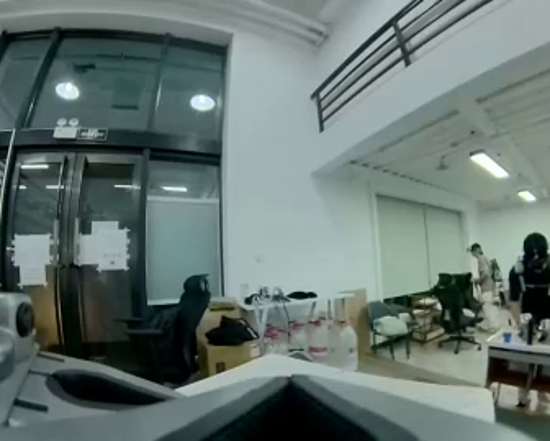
is point (92, 345) closer than 5 metres to the camera Answer: Yes
What depth would a depth sensor at the camera report for point (144, 94)? Answer: Approx. 2.91 metres
Who is nearer to the camera, point (349, 189) or point (175, 181)? Answer: Point (175, 181)
Guess how far point (167, 123) is from the lens. Answer: Approx. 2.95 metres
Need depth of point (442, 145) from the camera. Answer: Approx. 2.89 metres
What's the camera depth reading for point (387, 368)? Answer: Approx. 2.47 metres
I need the actual distance from point (387, 368) to point (144, 94), not the on-screen one. Answer: Approx. 4.56 metres
